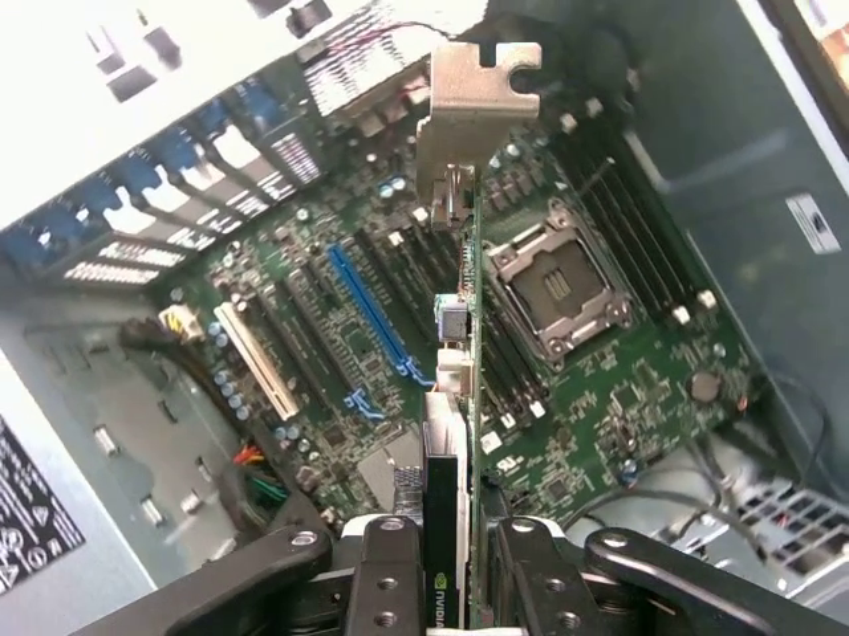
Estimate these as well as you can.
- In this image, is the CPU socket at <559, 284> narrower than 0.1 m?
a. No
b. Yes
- b
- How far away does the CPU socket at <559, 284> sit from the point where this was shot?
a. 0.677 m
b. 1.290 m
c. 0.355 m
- c
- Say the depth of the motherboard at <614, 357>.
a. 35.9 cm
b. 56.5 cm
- a
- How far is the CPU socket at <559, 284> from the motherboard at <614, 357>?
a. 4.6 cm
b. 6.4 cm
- b
